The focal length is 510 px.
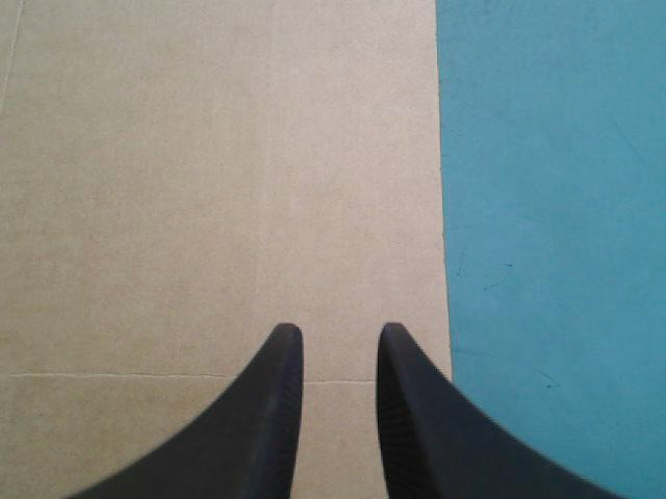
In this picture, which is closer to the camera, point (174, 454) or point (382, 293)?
point (174, 454)

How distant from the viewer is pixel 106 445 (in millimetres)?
253

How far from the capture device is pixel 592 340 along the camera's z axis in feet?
0.894

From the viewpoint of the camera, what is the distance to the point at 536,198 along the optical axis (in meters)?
0.292

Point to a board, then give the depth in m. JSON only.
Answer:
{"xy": [209, 156], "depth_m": 0.288}

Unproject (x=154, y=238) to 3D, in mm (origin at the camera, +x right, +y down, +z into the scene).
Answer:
(-95, 7, 275)

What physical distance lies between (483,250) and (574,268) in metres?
0.050

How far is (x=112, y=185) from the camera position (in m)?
0.279

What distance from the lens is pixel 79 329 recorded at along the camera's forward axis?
26.2 cm

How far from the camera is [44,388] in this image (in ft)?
0.840

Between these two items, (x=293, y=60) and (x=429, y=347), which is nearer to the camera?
(x=429, y=347)

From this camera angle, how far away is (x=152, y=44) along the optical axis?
302 millimetres

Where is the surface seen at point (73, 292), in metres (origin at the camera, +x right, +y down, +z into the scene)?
(-0.133, 0.034, 0.266)

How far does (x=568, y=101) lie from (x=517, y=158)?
49 millimetres

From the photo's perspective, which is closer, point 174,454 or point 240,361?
point 174,454

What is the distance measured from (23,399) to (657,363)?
0.321 m

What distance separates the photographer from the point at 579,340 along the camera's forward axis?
0.272 metres
